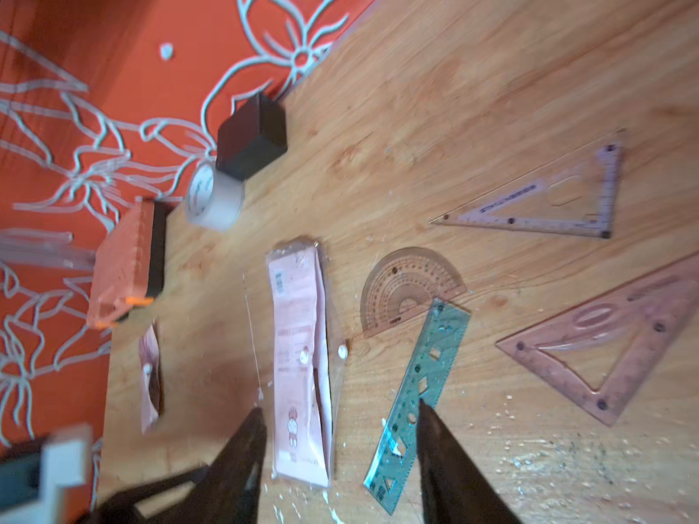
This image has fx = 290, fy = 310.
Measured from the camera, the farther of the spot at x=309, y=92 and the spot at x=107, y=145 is the spot at x=107, y=145.
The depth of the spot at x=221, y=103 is 45.3 cm.
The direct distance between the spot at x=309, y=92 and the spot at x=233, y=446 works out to 40.4 cm.
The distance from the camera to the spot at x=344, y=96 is 34.7 cm.
